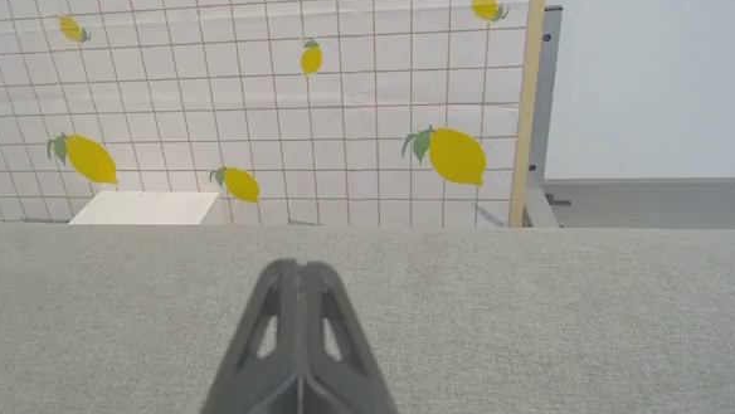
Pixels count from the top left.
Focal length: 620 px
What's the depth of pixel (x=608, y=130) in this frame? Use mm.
1084 millimetres
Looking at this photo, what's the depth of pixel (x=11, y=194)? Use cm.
104 centimetres
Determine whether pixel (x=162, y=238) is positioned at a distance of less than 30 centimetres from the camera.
nope
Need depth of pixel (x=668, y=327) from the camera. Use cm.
33 centimetres
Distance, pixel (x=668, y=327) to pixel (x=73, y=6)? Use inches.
34 inches
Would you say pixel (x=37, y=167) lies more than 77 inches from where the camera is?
nope
